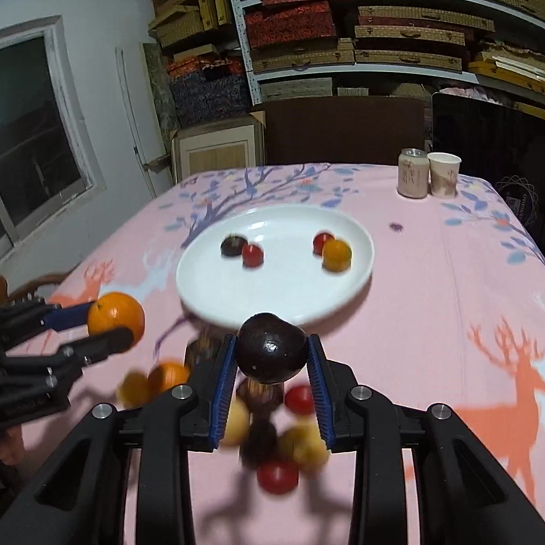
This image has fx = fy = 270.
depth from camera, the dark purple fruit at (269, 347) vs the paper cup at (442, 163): closer
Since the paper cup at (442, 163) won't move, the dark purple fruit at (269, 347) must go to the right in the image to meet it.
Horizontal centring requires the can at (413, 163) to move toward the left.
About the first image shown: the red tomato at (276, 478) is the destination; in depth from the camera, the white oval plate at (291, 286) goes closer
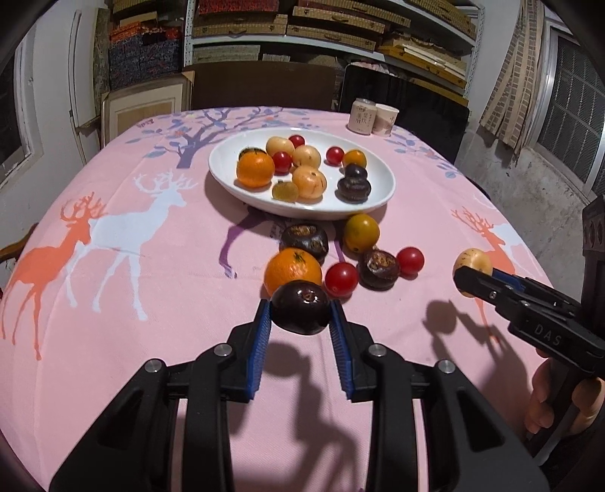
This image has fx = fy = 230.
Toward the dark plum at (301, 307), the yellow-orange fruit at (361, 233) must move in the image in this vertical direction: down.
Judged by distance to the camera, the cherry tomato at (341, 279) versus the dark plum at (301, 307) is farther.
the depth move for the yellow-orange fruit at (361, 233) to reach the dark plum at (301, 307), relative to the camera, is closer
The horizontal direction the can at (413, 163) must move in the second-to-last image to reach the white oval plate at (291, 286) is left.
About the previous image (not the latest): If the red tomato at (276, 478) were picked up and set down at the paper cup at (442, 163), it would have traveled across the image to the right.
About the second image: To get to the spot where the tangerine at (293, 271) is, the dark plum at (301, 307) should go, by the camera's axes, 5 mm left, 12 mm up and 57 mm forward.
